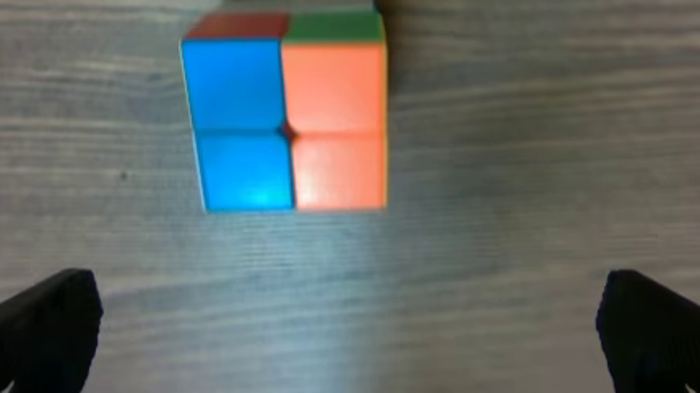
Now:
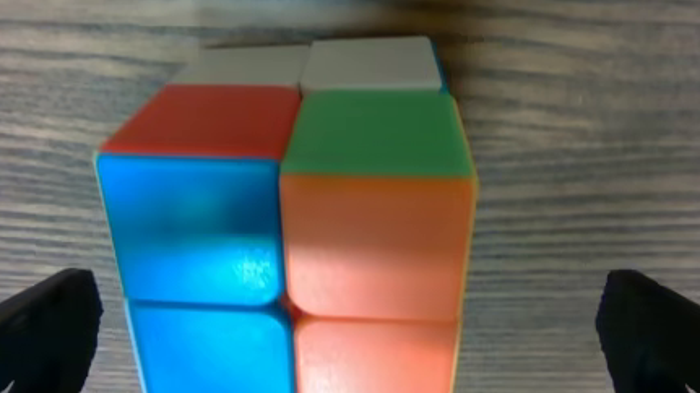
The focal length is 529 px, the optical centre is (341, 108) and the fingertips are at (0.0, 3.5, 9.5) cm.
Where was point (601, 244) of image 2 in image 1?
[497, 130]
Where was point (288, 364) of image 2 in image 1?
[288, 168]
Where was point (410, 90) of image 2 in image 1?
[353, 10]
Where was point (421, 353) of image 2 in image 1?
[363, 155]
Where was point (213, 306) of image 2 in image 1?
[246, 131]
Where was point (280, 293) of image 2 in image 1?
[283, 120]
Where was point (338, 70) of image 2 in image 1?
[310, 3]
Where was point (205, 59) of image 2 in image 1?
[225, 5]
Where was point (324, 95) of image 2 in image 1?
[302, 15]
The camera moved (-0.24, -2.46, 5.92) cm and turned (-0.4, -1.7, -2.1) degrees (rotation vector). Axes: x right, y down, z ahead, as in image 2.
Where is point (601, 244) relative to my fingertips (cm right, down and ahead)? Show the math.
Match in image 1: (497, 130)
Lens distortion: small
With the camera's turn undone = (497, 130) rotated by (0.4, 1.7, 2.1) degrees = (513, 133)
Parallax in y = 133 − 244 = -111 px
Pixels from centre = 133 − 108 = 25 px
Depth = (focal length × move down − pixels from centre × move ahead) ÷ parallax = (529 × (-2.46) − 25 × 5.92) ÷ (-111) = (-1301.34 − 148) ÷ (-111) = -1449.34 ÷ (-111) = 13.1 cm
Right of the camera = (x − centre x) × depth ÷ focal length = (601 − 341) × 13.1 ÷ 529 = 6.4 cm
Down from the camera = (y − centre y) × depth ÷ focal length = (244 − 108) × 13.1 ÷ 529 = 3.4 cm
Offset = (right, down, depth) − fingertips = (6.4, 3.4, 13.1) − (0.0, 3.5, 9.5) = (6.4, -0.1, 3.6) cm
Between the fingers? no
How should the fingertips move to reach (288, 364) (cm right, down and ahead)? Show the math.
Match in image 1: (288, 168)
Lens distortion: small
With the camera's turn undone = (288, 168) rotated by (0.4, 1.7, 2.1) degrees = (302, 162)
Parallax in y = 162 − 364 = -202 px
Pixels from centre = 162 − 108 = 54 px
Depth = (focal length × move down − pixels from centre × move ahead) ÷ parallax = (529 × (-2.46) − 54 × 5.92) ÷ (-202) = (-1301.34 − 319.68) ÷ (-202) = -1621.02 ÷ (-202) = 8.0 cm
Right of the camera = (x − centre x) × depth ÷ focal length = (288 − 341) × 8.0 ÷ 529 = -0.8 cm
Down from the camera = (y − centre y) × depth ÷ focal length = (364 − 108) × 8.0 ÷ 529 = 3.9 cm
Offset = (right, down, depth) − fingertips = (-0.8, 3.9, 8.0) − (0.0, 3.5, 9.5) = (-0.8, 0.4, -1.5) cm
Between the fingers? yes
